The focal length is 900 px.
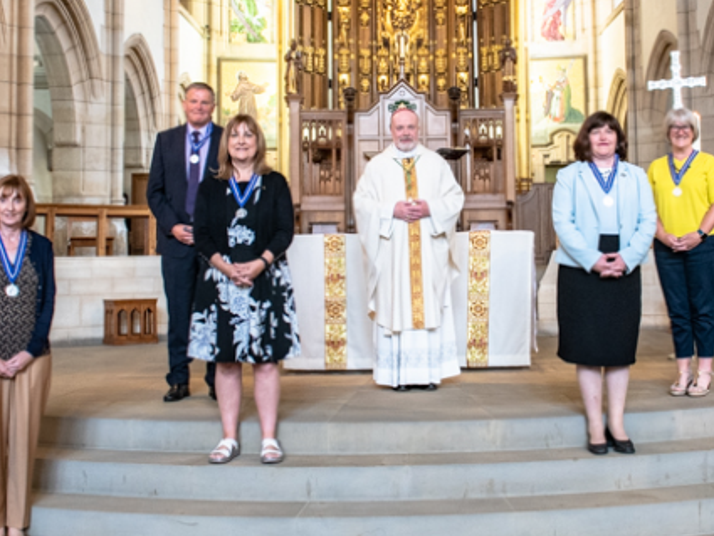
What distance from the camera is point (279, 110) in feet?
57.8

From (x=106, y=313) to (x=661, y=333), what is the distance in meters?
4.93

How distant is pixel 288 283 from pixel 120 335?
15.6 ft

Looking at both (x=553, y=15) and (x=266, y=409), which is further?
(x=553, y=15)

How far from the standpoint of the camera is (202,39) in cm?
1708

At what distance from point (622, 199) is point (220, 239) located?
5.32 ft

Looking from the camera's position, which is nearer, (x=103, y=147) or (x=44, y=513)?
(x=44, y=513)

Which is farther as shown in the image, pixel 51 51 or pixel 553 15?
pixel 553 15

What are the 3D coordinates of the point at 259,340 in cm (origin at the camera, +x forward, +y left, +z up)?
(355, 37, -28)

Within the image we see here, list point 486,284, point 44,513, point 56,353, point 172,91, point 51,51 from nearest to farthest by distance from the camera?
point 44,513
point 486,284
point 56,353
point 51,51
point 172,91

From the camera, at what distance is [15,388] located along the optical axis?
10.7 feet

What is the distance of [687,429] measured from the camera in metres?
3.85

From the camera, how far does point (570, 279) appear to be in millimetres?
3619

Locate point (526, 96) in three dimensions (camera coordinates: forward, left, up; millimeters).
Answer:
(17221, -3278, 3297)

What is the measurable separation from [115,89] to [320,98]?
22.8 ft

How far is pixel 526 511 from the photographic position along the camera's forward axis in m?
3.21

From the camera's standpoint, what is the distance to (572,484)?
3.48m

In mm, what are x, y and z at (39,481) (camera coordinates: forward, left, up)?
(3763, 1273, -862)

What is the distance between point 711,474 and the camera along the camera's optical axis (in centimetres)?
357

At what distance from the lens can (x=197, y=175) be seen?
4.43 metres

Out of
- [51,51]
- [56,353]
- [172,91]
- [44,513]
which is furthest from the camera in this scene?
[172,91]

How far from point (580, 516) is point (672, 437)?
86cm

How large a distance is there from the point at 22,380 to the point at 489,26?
54.1ft
